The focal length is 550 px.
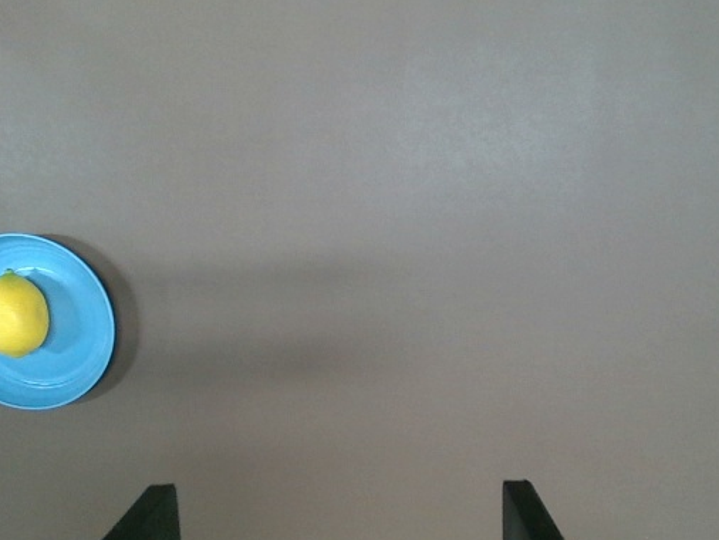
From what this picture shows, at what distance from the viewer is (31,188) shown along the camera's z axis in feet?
2.011

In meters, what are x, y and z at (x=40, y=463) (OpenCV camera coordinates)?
(-0.382, 0.233, 0.660)

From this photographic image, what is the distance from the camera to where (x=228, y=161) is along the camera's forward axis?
59.8 centimetres

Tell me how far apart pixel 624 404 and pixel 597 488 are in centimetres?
10.7

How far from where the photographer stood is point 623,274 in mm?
592

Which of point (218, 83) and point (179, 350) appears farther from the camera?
point (179, 350)

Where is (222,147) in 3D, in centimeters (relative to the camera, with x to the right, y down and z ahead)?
(-14.6, -13.1, 59.6)

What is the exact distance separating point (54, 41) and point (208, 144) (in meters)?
0.189

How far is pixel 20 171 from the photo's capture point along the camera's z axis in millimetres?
611

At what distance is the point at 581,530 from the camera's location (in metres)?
0.636

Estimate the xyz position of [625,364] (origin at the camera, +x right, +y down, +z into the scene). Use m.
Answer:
(0.301, 0.107, 0.605)

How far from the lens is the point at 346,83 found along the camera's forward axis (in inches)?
22.84

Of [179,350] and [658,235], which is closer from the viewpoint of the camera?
[658,235]

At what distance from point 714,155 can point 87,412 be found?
756mm

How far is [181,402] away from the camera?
2.098ft

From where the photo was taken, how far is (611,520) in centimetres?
63.2

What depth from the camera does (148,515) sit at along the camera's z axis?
130 mm

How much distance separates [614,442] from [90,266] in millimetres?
630

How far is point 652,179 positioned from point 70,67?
2.062ft

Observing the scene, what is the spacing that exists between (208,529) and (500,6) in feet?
2.220
